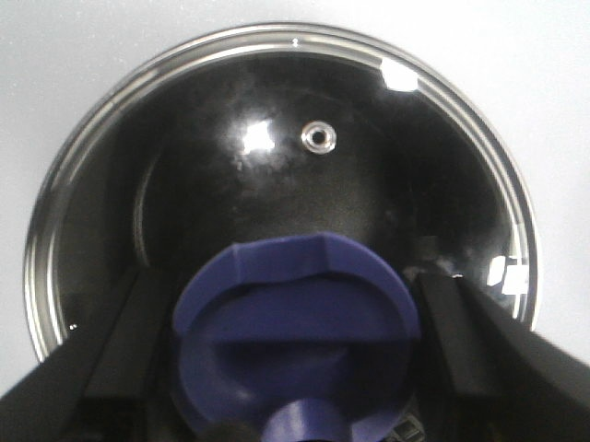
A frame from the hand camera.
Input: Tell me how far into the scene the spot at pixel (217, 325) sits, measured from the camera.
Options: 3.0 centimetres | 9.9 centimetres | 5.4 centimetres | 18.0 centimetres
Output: 9.9 centimetres
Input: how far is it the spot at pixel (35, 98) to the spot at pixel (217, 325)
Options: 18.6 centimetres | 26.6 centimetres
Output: 18.6 centimetres
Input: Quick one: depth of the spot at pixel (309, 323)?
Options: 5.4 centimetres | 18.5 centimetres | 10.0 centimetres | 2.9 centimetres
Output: 10.0 centimetres
